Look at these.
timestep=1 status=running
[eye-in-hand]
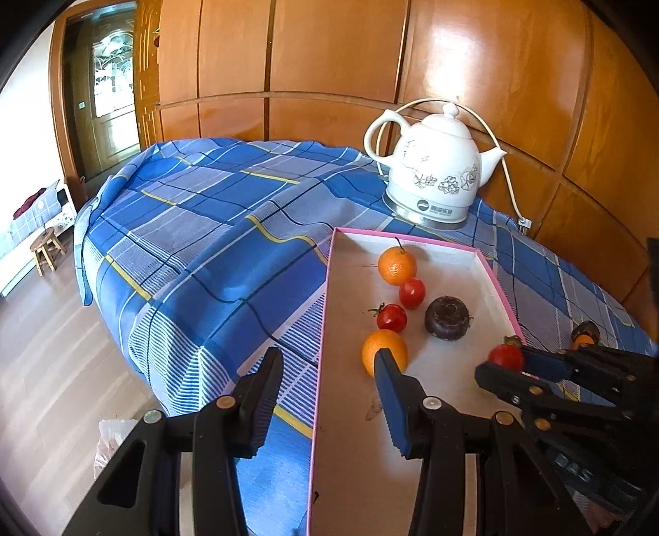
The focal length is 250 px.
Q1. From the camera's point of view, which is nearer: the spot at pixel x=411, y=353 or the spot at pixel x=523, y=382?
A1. the spot at pixel x=523, y=382

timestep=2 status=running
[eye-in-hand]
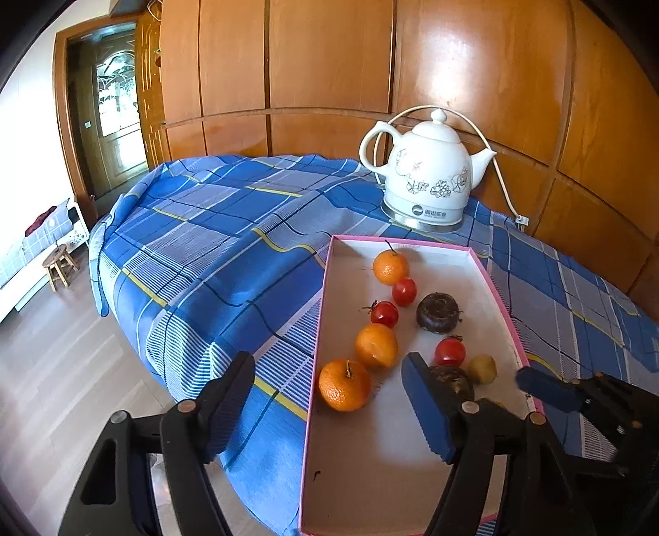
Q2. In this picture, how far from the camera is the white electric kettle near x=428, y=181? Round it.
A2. approximately 33 cm

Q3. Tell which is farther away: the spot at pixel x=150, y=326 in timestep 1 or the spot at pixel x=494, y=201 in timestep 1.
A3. the spot at pixel x=494, y=201 in timestep 1

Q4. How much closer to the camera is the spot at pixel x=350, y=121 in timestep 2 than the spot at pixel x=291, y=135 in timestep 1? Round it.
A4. 9 cm

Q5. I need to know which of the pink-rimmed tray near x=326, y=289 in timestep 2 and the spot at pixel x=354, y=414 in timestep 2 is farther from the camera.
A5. the pink-rimmed tray near x=326, y=289 in timestep 2

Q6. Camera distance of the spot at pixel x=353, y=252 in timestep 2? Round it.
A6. approximately 31 cm

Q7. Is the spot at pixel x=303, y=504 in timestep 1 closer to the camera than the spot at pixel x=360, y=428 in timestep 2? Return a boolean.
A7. true

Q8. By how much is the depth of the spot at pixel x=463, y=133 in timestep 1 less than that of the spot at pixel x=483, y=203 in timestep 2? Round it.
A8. 19 cm

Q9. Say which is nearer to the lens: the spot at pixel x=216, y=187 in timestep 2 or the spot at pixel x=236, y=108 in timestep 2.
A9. the spot at pixel x=216, y=187 in timestep 2

